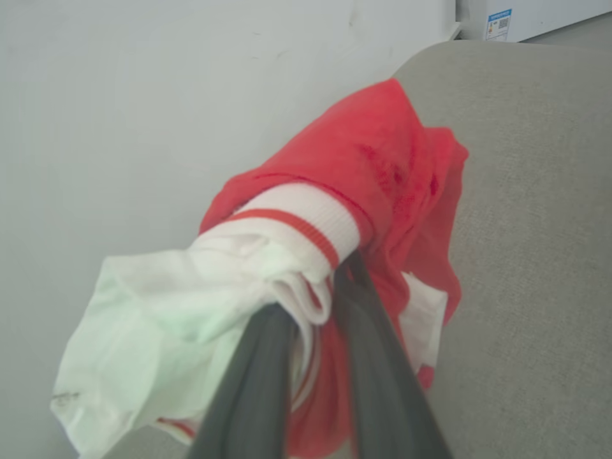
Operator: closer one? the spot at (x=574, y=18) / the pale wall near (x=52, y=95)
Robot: the pale wall near (x=52, y=95)
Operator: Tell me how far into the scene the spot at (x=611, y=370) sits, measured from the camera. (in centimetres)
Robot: 20.4 centimetres
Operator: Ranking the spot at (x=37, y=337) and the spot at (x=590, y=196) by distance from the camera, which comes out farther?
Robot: the spot at (x=37, y=337)
